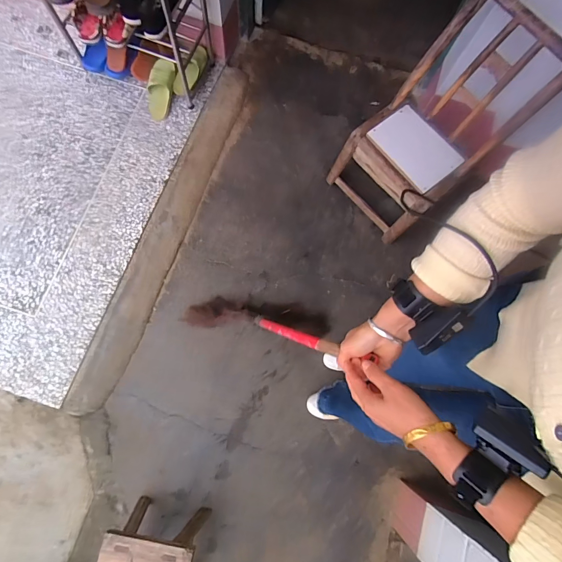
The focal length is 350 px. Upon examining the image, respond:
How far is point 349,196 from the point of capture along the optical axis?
4.481 ft

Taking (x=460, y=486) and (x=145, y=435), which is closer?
(x=460, y=486)

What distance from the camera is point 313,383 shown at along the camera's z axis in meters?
1.281

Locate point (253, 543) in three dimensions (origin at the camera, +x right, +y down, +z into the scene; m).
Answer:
(-0.089, 0.835, 1.128)

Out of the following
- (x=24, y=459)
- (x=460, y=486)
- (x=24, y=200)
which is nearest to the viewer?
(x=460, y=486)

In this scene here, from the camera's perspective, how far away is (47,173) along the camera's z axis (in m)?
1.331

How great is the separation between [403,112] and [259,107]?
0.627 meters

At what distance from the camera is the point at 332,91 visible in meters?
1.514

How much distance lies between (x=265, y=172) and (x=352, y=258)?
1.660 ft

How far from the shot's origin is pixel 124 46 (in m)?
1.241

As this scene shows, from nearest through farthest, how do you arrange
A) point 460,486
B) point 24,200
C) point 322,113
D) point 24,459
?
point 460,486, point 24,459, point 24,200, point 322,113

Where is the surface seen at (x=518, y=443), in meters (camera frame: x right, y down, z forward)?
(0.237, 0.162, 0.355)

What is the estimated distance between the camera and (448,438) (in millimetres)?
373

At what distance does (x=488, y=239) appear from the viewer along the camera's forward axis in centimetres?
38.9

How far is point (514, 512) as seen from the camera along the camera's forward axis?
0.324 metres

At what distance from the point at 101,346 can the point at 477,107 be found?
144.6cm

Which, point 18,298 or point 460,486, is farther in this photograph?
point 18,298

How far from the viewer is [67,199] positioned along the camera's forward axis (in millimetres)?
1319

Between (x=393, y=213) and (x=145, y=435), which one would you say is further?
(x=393, y=213)

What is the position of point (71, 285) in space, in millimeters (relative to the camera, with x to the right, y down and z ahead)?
(-758, 16, 1256)

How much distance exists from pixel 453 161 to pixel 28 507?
69.91 inches

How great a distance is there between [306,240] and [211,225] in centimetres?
37.7

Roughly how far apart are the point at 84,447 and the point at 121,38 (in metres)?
1.415
